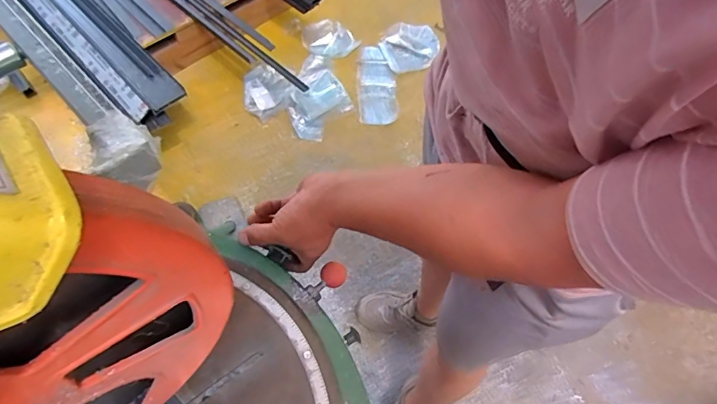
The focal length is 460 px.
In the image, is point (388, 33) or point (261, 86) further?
point (388, 33)

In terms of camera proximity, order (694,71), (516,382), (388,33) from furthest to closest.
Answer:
1. (388,33)
2. (516,382)
3. (694,71)

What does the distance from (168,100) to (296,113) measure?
0.415 m

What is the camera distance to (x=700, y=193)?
19.7 cm

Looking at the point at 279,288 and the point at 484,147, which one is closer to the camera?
the point at 484,147

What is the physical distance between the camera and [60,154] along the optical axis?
138.7 centimetres

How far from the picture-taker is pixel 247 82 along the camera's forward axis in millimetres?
1569

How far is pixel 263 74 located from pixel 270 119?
0.585 feet

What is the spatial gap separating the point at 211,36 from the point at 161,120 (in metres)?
0.477

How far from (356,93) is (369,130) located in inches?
6.33

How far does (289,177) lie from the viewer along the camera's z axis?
4.693 ft

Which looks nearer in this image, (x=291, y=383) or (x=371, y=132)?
(x=291, y=383)

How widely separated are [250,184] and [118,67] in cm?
49.5

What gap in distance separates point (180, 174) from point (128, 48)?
406mm

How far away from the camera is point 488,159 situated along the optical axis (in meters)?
0.427

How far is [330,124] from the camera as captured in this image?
154.7cm

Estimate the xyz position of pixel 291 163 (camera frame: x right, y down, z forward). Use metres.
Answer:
(-0.211, -0.123, 1.452)

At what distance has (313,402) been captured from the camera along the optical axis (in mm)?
441

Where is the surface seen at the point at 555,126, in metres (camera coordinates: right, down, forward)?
(0.132, -0.051, 0.307)

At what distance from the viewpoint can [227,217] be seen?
1.292 metres

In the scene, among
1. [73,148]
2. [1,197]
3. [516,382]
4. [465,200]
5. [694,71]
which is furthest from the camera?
[73,148]

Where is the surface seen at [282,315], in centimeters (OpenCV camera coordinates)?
(-7.9, 11.9, 47.8)

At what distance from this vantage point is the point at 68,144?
4.625ft
